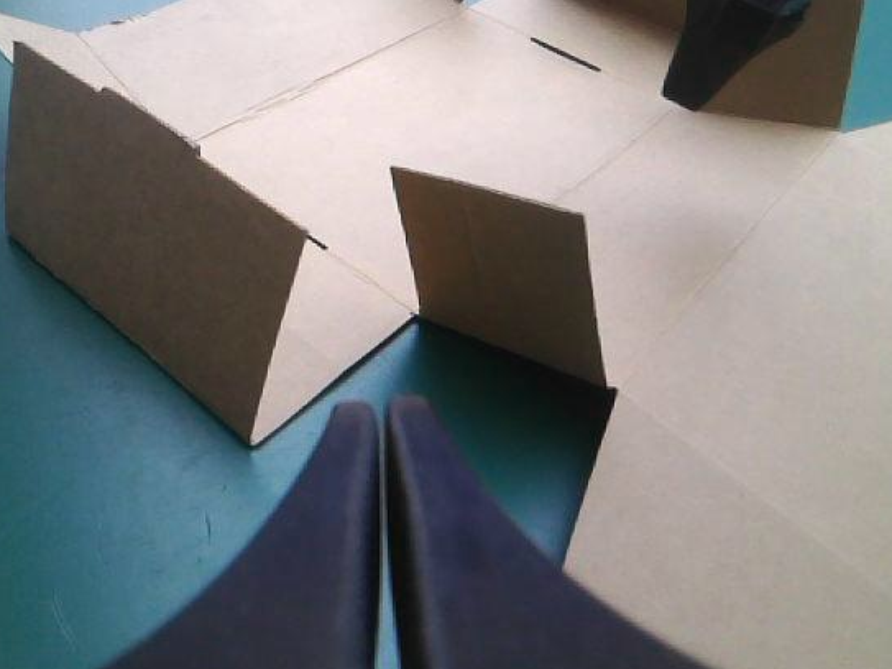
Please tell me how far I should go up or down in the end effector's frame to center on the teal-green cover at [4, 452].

Shift 11.2 centimetres down.

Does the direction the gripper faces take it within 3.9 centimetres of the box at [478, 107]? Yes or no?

no

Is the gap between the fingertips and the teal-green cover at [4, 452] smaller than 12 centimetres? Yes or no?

no

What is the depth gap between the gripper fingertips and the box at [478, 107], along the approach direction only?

It's 41.8 centimetres.

